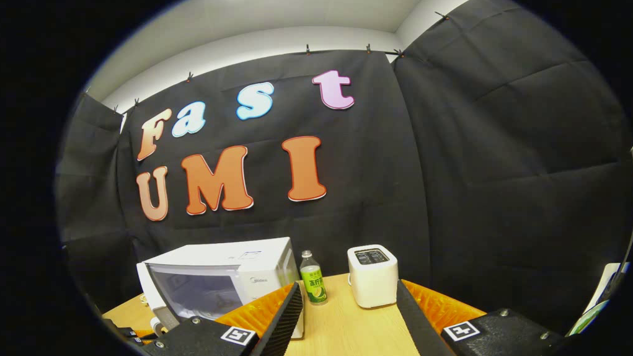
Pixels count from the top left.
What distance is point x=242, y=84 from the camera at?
923 millimetres or so.
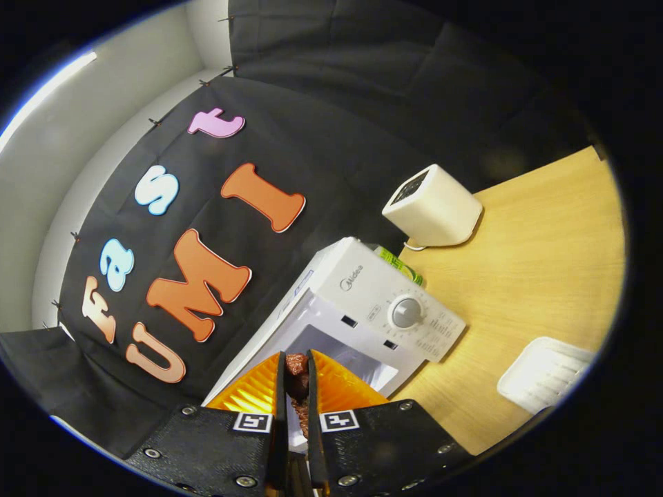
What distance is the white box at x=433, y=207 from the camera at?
393 millimetres or so.
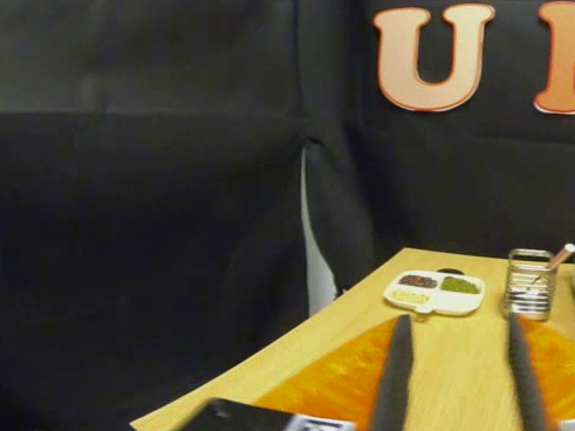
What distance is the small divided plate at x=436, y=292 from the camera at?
562 millimetres or so.
